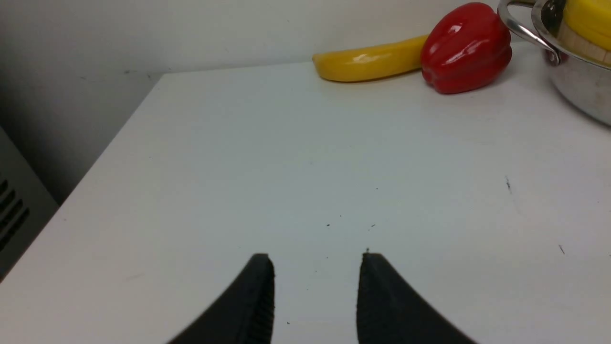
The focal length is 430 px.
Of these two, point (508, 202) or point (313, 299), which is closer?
point (313, 299)

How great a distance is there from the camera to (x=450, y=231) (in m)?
0.310

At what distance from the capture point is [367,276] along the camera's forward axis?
0.103 meters

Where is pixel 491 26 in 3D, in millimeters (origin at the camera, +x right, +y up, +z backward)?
(179, 146, -421)

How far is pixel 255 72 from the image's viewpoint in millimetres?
565

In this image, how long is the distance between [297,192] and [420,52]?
0.771ft

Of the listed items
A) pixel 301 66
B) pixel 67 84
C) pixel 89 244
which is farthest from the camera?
pixel 67 84

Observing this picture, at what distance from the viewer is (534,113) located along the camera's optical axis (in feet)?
1.342

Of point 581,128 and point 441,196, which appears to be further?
point 581,128

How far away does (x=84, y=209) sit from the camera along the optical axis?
0.388 meters

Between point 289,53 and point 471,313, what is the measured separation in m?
0.411

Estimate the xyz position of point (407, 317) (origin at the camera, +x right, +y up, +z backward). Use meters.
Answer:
(0.019, -0.027, -0.083)

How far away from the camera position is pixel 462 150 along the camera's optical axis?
38.1cm

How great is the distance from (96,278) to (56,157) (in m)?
0.475

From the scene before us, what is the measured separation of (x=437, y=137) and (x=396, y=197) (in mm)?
91

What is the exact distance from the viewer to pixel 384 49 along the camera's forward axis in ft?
1.582

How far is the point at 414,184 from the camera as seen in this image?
354mm

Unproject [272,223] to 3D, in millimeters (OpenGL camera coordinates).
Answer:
(-27, -36, -341)

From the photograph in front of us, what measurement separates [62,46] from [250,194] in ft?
1.285

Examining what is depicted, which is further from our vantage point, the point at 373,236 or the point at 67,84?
the point at 67,84

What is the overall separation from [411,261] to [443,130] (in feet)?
0.539

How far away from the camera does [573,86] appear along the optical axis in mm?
374

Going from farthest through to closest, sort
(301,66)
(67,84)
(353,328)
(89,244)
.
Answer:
1. (67,84)
2. (301,66)
3. (89,244)
4. (353,328)
